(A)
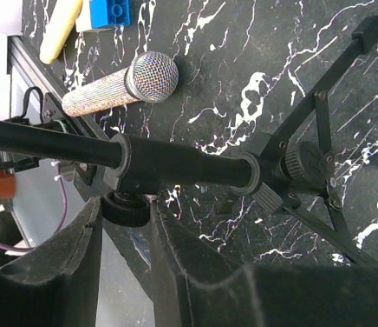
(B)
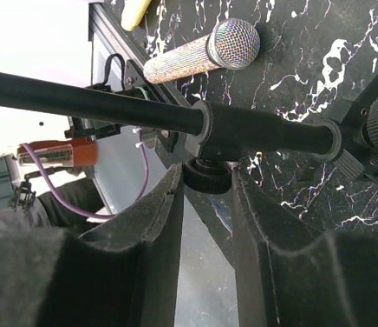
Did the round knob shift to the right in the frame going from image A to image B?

Yes

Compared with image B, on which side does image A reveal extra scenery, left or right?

Right

